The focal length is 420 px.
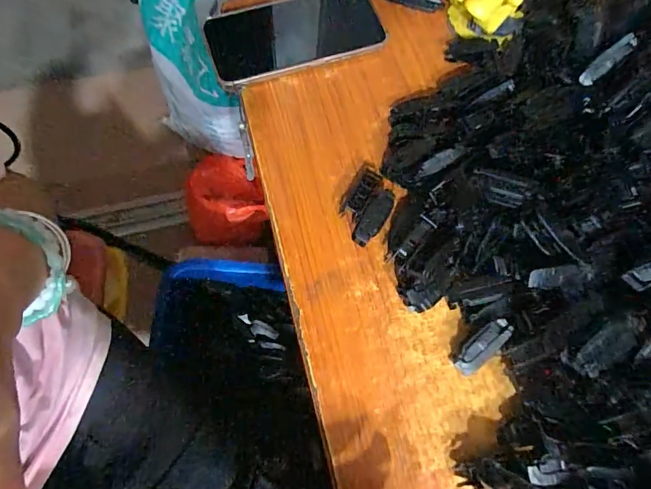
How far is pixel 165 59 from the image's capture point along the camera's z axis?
0.599m

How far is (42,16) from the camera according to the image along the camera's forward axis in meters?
1.108

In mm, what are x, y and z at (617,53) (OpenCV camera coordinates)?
(239, -157, 342)

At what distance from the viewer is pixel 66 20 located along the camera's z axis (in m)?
1.098

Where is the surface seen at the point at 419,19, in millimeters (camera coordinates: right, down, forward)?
(98, -234, 421)

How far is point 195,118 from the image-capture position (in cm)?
68.8

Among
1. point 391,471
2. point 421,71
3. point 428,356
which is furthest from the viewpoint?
point 421,71

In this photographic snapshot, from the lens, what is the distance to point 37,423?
34.8 centimetres

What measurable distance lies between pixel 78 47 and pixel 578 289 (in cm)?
126.9

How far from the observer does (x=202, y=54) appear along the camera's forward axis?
52.7 centimetres

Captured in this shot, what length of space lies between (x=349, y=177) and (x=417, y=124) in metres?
0.075

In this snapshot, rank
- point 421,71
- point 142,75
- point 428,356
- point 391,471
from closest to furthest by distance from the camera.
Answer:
point 391,471 → point 428,356 → point 421,71 → point 142,75

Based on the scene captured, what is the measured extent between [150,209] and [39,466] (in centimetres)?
63.5

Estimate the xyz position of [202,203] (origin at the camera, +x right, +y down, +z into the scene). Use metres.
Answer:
(-0.235, -0.079, 0.780)

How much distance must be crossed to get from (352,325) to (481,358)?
0.093 metres

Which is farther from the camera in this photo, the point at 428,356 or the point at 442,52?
the point at 442,52

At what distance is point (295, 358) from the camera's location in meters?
0.656

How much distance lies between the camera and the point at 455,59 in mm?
402

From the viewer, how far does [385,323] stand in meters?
0.326

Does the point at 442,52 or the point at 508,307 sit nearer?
the point at 508,307

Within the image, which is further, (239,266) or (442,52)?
(239,266)

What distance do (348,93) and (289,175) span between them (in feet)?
0.339

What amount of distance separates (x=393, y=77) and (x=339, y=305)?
0.227 metres
